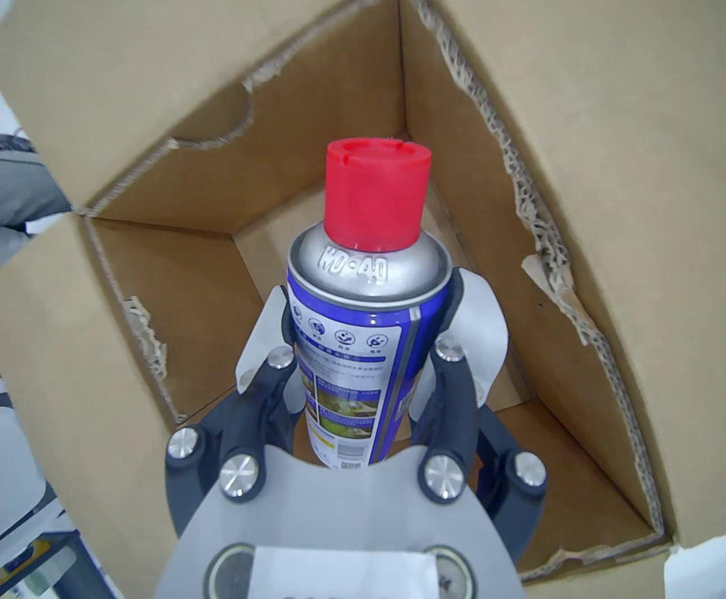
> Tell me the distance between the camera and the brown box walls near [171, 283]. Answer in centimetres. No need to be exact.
Roughly 20 centimeters.
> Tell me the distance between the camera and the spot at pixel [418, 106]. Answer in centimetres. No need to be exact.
Roughly 18 centimeters.
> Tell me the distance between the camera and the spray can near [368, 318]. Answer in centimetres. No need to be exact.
Roughly 9 centimeters.
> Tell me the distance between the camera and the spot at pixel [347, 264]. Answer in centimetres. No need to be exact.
Roughly 9 centimeters.
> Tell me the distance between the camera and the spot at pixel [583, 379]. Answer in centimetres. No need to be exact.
Roughly 13 centimeters.
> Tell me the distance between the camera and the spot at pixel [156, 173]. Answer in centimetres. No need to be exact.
Roughly 16 centimeters.
